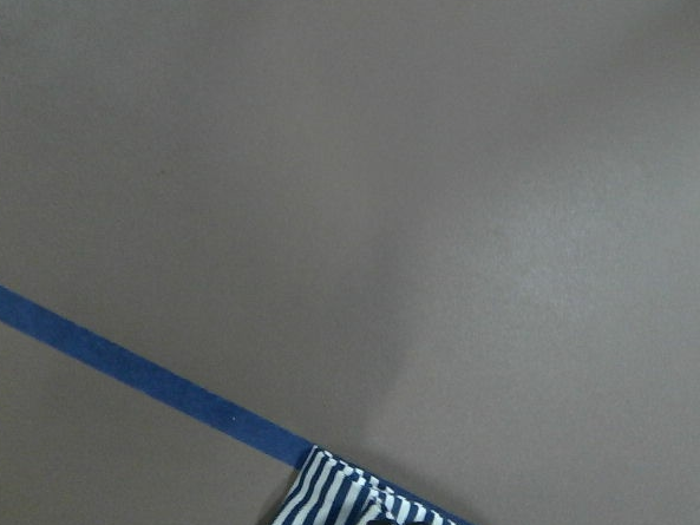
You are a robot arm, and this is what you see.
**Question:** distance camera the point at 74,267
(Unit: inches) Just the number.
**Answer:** 7.6

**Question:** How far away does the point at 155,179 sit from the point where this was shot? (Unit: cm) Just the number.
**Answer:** 20.6

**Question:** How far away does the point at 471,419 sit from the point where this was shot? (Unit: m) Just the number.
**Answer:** 0.206

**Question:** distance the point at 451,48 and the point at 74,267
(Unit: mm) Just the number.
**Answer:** 180

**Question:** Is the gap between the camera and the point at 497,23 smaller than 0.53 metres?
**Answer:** yes

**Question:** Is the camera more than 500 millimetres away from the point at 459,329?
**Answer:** no

